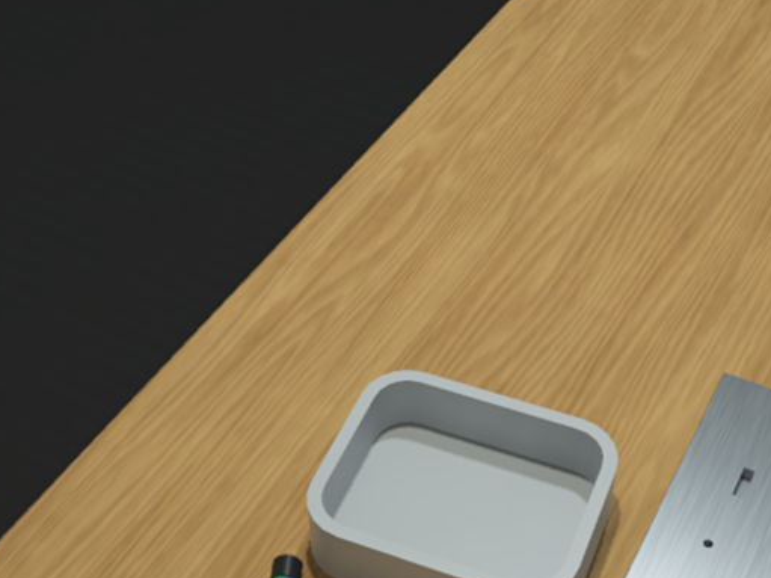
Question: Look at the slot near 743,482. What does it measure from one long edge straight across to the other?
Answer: roughly 6 millimetres

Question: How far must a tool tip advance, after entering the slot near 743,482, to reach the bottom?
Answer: roughly 7 millimetres

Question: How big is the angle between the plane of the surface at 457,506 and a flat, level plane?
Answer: roughly 0 deg

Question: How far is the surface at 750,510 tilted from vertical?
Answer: roughly 90 deg

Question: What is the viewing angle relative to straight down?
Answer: roughly 46 deg

